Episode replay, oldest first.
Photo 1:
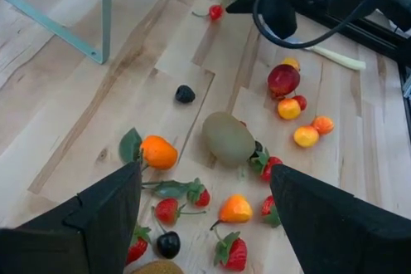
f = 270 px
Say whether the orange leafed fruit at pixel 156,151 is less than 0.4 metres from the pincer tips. yes
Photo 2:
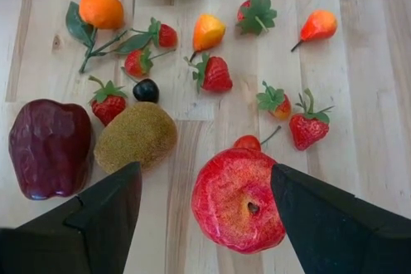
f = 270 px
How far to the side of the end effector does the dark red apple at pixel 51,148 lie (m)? 0.113 to the left
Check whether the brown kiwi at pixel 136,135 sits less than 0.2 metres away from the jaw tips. yes
